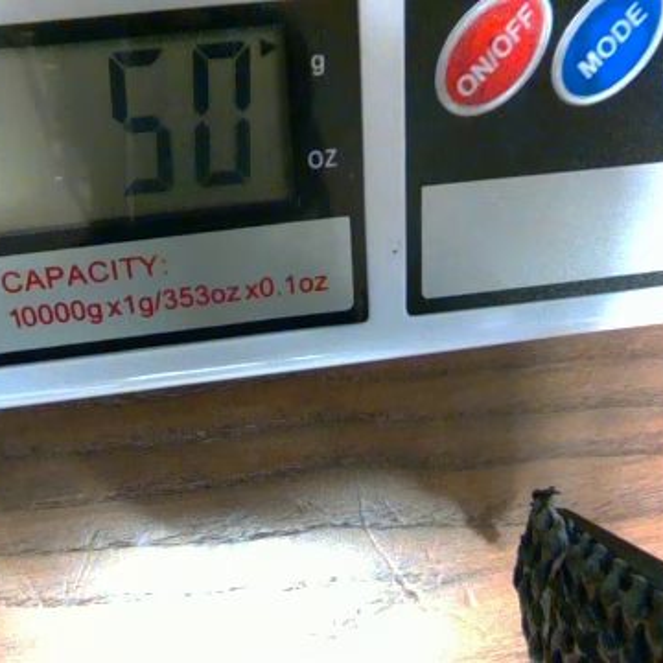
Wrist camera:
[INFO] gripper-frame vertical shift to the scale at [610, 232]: 4.9 centimeters up
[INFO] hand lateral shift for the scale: 5.0 centimeters right
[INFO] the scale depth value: 8.0 centimeters
